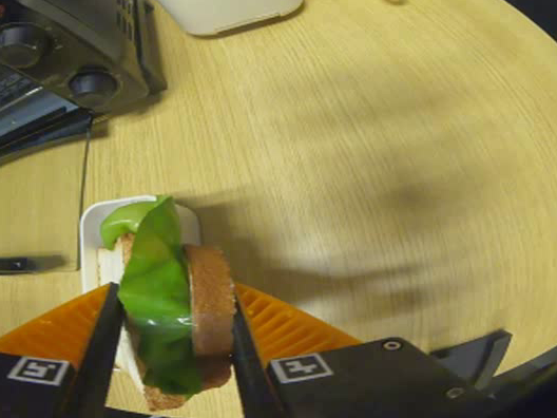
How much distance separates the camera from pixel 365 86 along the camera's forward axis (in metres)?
0.258

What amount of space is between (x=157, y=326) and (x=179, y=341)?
0.010 m

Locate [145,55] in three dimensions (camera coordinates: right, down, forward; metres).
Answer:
(-0.113, -0.159, 0.264)

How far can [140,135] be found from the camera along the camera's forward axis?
0.289m

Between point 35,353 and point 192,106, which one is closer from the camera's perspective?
point 35,353

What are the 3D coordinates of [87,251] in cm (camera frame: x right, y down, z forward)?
(-12.6, 3.7, 20.7)

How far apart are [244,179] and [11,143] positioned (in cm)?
26.6

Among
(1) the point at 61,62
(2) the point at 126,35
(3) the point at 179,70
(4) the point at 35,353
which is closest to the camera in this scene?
(4) the point at 35,353

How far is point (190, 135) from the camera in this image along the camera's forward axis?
0.910 feet

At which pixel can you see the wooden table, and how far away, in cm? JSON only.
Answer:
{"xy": [384, 126], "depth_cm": 24.6}

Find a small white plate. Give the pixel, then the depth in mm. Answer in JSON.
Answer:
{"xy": [91, 226], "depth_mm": 213}

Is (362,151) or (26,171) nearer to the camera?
(362,151)

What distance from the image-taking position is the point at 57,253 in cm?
27.0

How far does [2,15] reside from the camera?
0.126 meters

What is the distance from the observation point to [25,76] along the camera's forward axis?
0.187 metres

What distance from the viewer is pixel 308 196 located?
9.58 inches

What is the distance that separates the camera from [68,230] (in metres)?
0.275

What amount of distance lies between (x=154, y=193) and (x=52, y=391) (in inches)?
8.97

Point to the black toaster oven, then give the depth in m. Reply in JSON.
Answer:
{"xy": [36, 46], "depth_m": 0.156}

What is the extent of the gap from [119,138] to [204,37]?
152 millimetres
